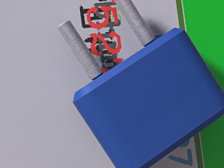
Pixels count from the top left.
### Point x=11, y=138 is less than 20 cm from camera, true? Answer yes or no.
Yes

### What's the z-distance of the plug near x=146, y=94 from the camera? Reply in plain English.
In this image, the depth of the plug near x=146, y=94 is roughly 12.1 cm.

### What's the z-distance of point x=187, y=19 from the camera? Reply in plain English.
Measured from the camera, point x=187, y=19 is 14.3 cm away.

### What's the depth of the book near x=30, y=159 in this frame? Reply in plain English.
Relative to the camera, the book near x=30, y=159 sits at a depth of 13.0 cm.

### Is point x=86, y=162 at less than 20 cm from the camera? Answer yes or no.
Yes

